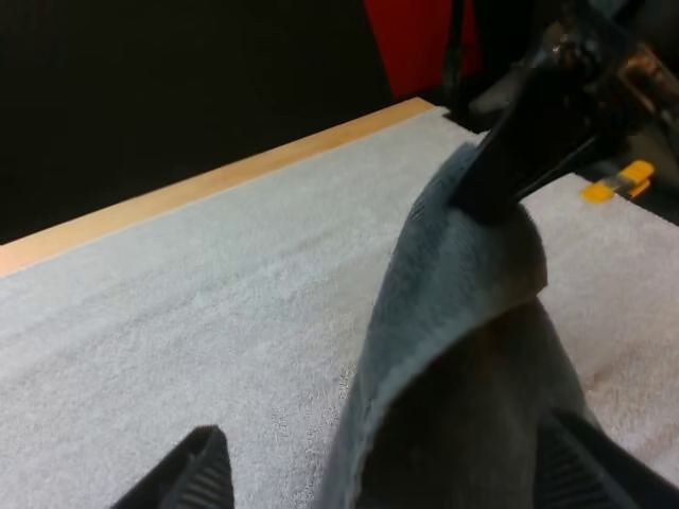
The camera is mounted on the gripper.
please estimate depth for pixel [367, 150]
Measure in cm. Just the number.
74.6
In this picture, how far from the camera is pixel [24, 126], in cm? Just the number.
68.4
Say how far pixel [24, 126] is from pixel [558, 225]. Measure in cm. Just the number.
56.0
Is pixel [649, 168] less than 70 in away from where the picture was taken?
yes
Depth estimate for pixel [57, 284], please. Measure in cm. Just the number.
52.1
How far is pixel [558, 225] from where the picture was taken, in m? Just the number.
0.643
